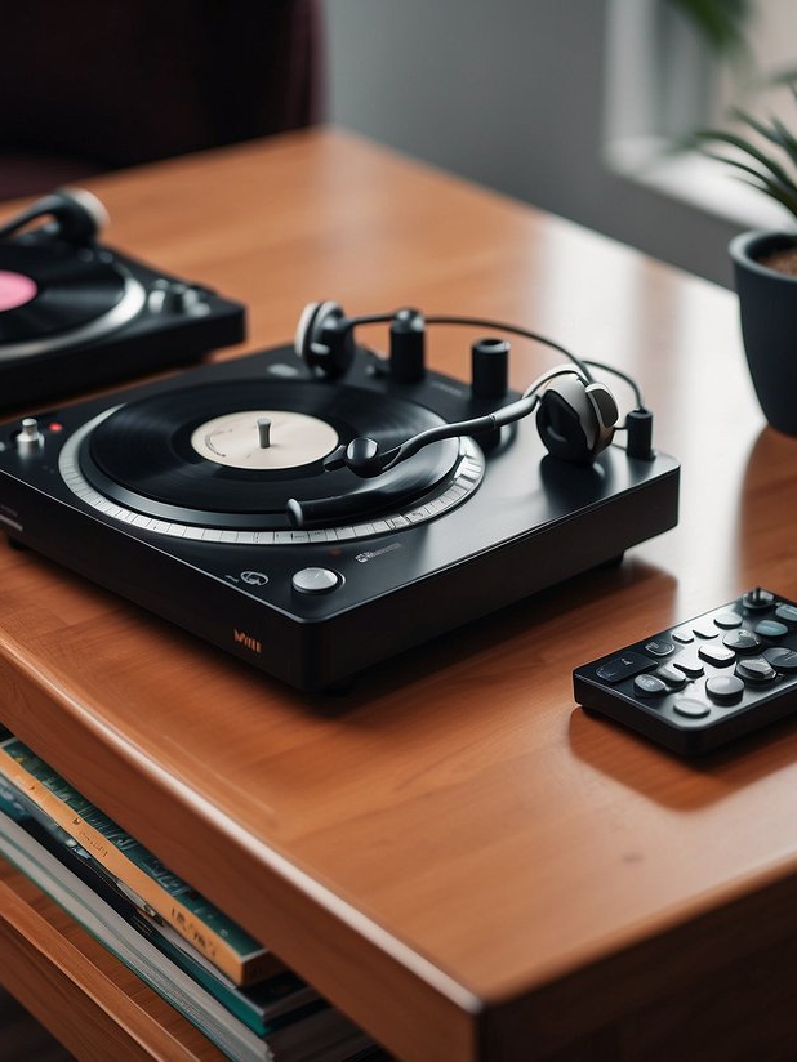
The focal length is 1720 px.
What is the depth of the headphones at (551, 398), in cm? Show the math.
Edges: (328, 454), (653, 438)
Real span ≈ 18.2 cm
Apparent span = √((653 − 328)² + (454 − 438)²) = 325 px
Depth = focal length × real span ÷ apparent span = 1720 × 18.2 ÷ 325 = 96.3 cm
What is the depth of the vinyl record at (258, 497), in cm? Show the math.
Edges: (85, 452), (462, 452)
Real span ≈ 21.9 cm
Apparent span = 462 − 85 = 377 px
Depth = focal length × real span ÷ apparent span = 1720 × 21.9 ÷ 377 = 99.9 cm
